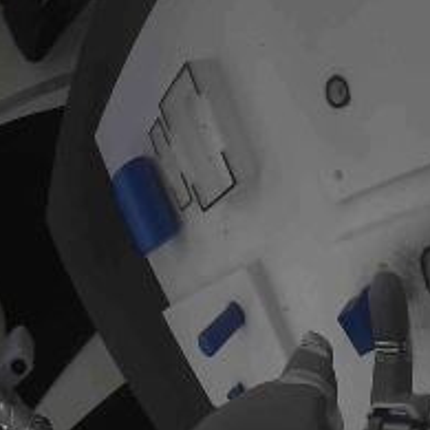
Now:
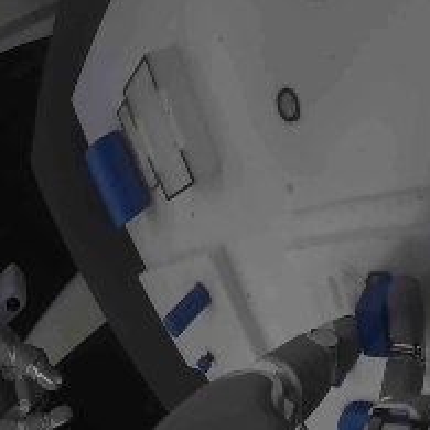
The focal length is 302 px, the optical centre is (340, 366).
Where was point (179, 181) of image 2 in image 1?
[217, 189]
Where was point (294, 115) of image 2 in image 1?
[343, 101]
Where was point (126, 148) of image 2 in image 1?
[155, 174]
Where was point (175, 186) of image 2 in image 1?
[211, 195]
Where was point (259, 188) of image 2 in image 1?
[301, 187]
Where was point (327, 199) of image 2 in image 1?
[379, 179]
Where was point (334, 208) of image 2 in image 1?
[382, 192]
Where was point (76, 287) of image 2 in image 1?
[88, 353]
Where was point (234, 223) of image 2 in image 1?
[273, 231]
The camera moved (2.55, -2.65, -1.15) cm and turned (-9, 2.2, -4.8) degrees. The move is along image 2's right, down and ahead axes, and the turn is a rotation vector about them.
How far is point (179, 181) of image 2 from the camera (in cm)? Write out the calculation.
Same point in image 1: (217, 189)
Lens distortion: too large to triangulate
Depth by eye ≈ 15.3 cm
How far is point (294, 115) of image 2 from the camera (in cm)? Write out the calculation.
Same point in image 1: (343, 101)
Lens distortion: too large to triangulate
Depth by eye ≈ 11.1 cm
